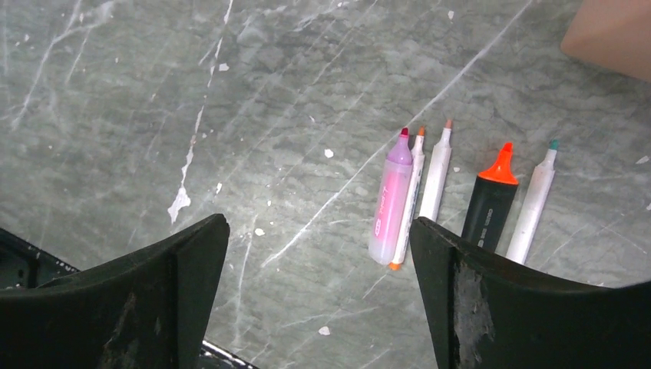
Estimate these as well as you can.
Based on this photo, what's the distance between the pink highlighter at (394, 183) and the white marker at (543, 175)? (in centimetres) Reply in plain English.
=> Looks like 10.1 centimetres.
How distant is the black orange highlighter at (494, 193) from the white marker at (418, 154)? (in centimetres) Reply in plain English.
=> They're about 5.8 centimetres apart.
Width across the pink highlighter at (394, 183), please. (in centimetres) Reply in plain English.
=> The pink highlighter at (394, 183): about 2.0 centimetres.
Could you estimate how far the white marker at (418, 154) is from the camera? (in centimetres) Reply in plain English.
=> Its depth is about 24.3 centimetres.
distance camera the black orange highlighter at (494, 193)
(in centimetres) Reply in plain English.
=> Close to 22.9 centimetres.
